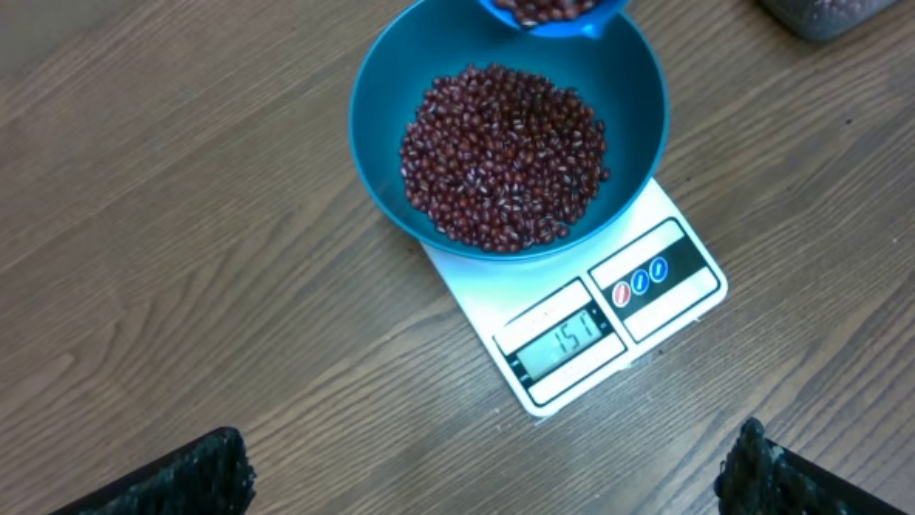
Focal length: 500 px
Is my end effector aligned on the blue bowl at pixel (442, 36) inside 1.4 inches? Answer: No
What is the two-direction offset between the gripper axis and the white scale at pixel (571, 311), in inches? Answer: The gripper should go 1.9 inches to the right and 3.4 inches down.
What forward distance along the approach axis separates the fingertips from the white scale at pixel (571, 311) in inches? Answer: Roughly 8.1 inches.
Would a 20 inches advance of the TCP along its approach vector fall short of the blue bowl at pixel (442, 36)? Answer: No
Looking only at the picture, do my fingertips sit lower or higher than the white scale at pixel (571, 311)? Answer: The fingertips are lower in the picture.
